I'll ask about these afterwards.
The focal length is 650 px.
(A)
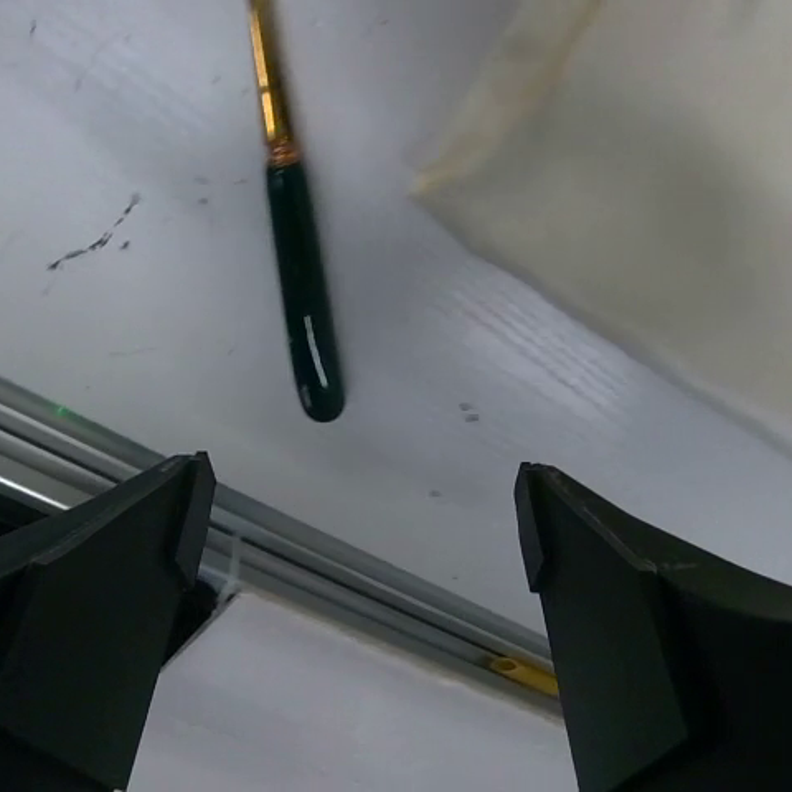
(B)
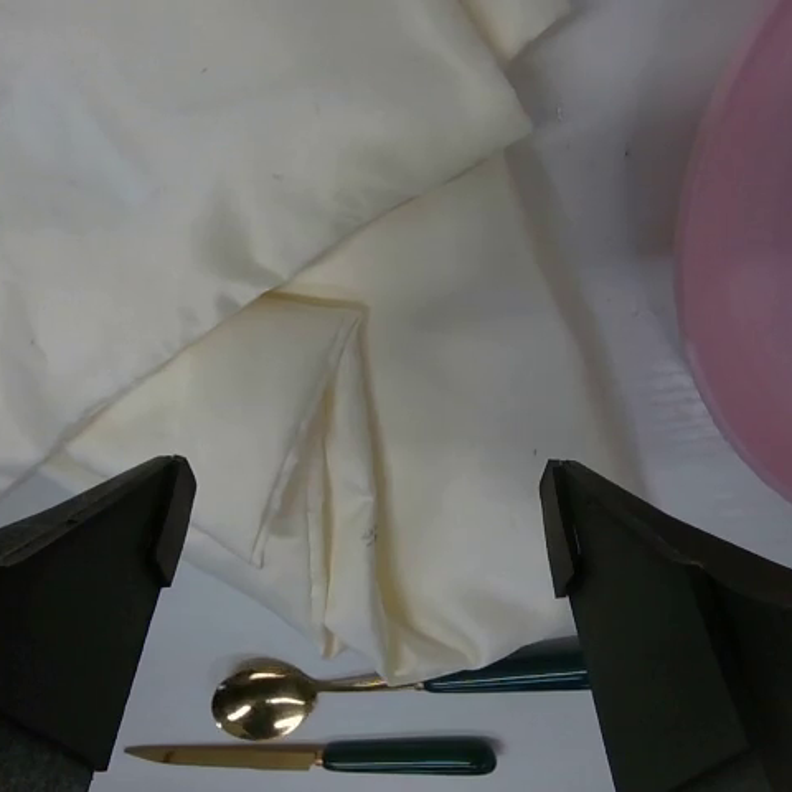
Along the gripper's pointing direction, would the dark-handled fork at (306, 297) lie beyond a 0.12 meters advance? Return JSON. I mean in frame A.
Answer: {"answer": false}
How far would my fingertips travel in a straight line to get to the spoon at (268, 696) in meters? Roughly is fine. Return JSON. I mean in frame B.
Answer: {"answer_m": 0.19}
